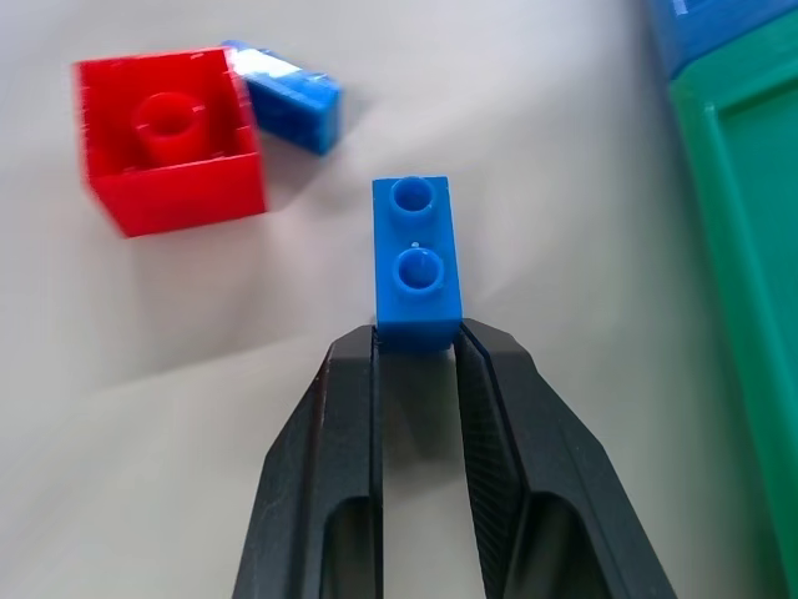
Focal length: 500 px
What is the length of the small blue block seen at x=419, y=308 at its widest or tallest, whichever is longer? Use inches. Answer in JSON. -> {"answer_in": 1.4}
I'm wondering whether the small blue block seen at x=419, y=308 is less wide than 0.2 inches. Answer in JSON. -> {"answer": false}
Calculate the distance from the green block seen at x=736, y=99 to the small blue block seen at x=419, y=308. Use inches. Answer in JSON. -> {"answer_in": 3.1}
